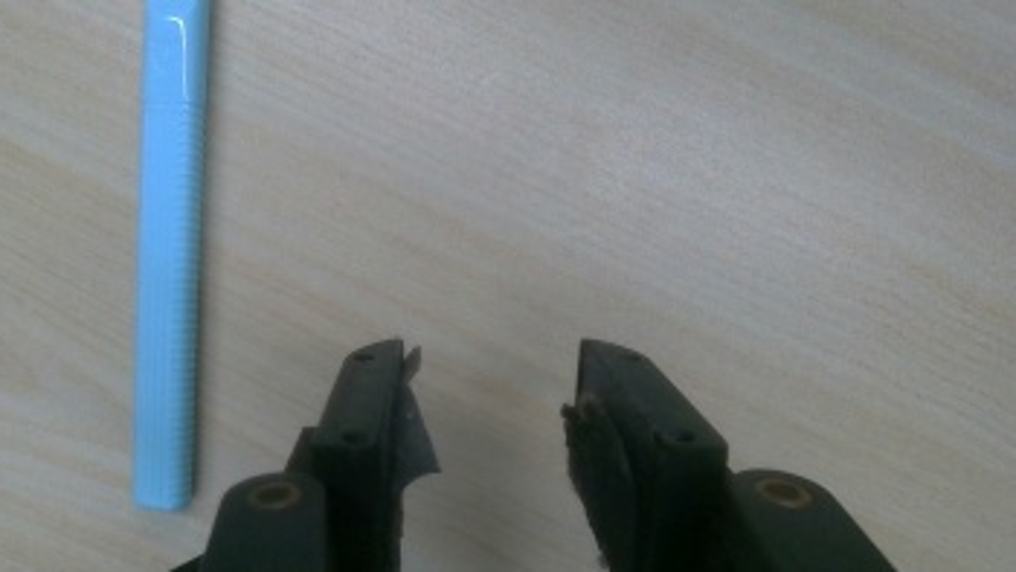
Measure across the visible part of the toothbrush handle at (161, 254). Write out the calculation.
Physical span ~ 1.3 cm
Edge pixels: (137, 253), (201, 256)
Span in the image = sqrt((201 - 137)**2 + (256 - 253)**2) = 64 px
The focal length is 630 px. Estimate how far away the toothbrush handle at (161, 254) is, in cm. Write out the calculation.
Depth = focal length * physical span / span in the image = 630 * 1.3 / 64 = 12.8 cm
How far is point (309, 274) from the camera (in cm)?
14.2
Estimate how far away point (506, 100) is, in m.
0.134
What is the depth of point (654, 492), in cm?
6.8
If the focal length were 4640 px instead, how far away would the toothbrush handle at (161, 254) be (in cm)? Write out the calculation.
Depth = focal length * physical span / span in the image = 4640 * 1.3 / 64 = 94.2 cm
